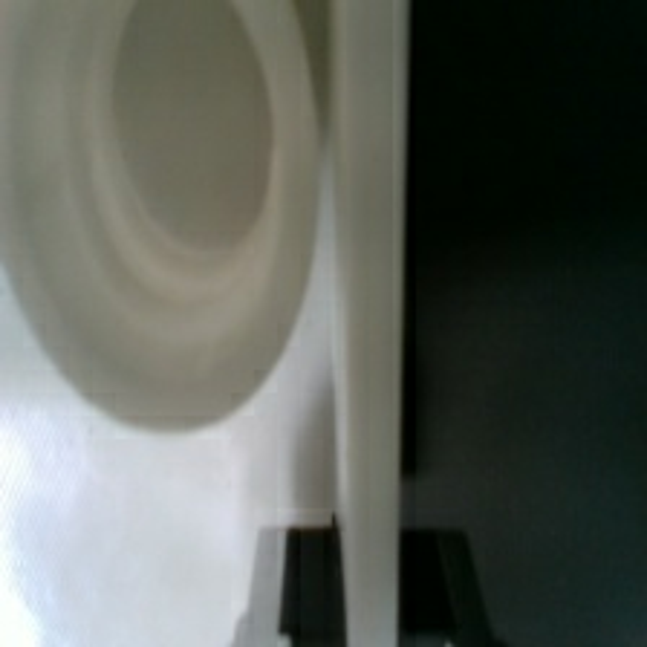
How far is the point at 593,535 away from the point at 631,567 in centimeters?
Answer: 1.2 centimeters.
Work out how far the point at 547,584 is from the camera's viewpoint. (in centimeters)
Answer: 10.6 centimeters.
How far away does the point at 582,538 sit from the point where this was shot in centimeters?
Answer: 10.4 centimeters.
